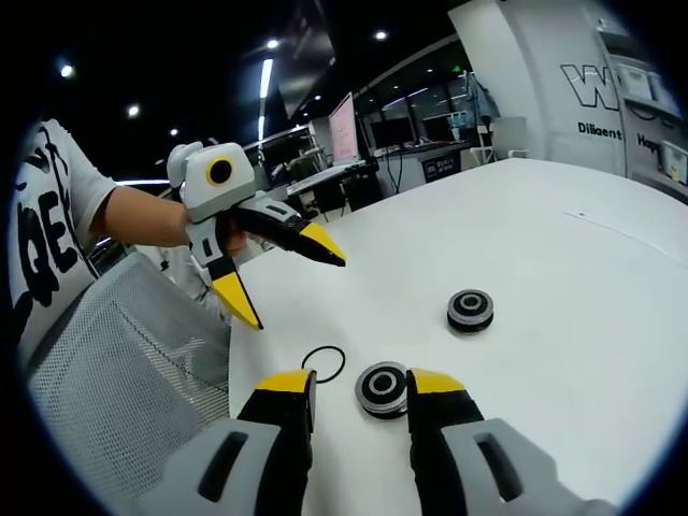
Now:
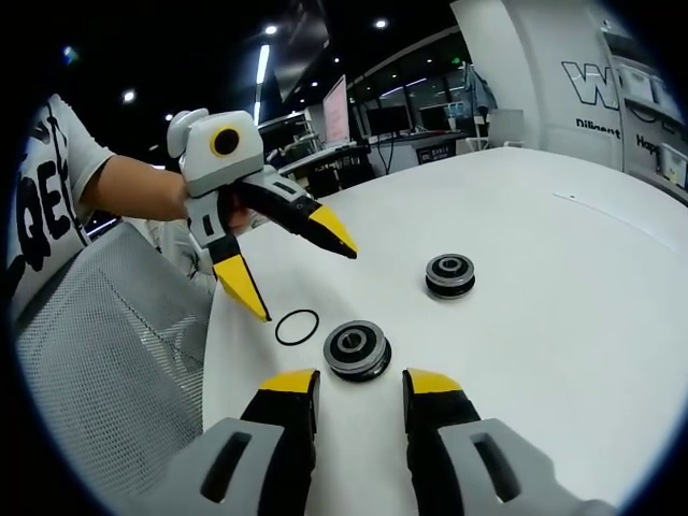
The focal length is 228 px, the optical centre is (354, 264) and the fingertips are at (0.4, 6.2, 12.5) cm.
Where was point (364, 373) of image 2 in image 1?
[394, 413]
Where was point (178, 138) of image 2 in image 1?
[177, 169]
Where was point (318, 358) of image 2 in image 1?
[348, 395]
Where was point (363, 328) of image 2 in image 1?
[393, 370]
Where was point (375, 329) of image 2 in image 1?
[403, 370]
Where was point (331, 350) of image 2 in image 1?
[363, 391]
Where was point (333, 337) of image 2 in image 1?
[364, 378]
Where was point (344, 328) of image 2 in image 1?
[374, 369]
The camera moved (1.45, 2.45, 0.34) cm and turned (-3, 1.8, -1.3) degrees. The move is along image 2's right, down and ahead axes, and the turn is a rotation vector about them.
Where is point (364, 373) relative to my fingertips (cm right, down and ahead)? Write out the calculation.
Same point in image 1: (394, 413)
Lens distortion: too large to triangulate
Depth ≈ 12.9 cm
Right of the camera ≈ 0.6 cm
Down from the camera ≈ 6.7 cm
From the fingertips = (right, down, depth) - fingertips = (0.6, 6.7, 12.9) - (0.4, 6.2, 12.5) = (0.2, 0.5, 0.4) cm
Would the fingertips close on that exact spot? yes
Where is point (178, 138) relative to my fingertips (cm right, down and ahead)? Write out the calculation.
Same point in image 1: (177, 169)
Lens distortion: too large to triangulate
Depth ≈ 13.1 cm
Right of the camera ≈ -15.3 cm
Down from the camera ≈ -11.1 cm
From the fingertips = (right, down, depth) - fingertips = (-15.3, -11.1, 13.1) - (0.4, 6.2, 12.5) = (-15.7, -17.3, 0.6) cm
Would the fingertips close on that exact spot? no
